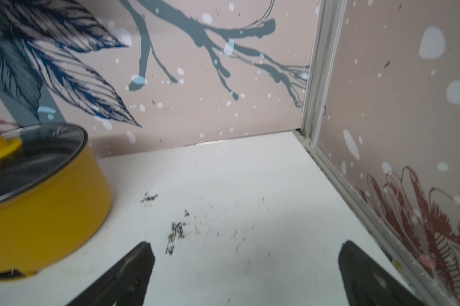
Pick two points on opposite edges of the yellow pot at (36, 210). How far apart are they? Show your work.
Real span ≈ 19.0 cm
Opposite edges: (44, 123), (44, 268)
Span in the image = 268 - 123 = 145 px
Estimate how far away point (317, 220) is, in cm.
30.5
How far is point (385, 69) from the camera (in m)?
0.30
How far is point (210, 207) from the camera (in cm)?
32.5
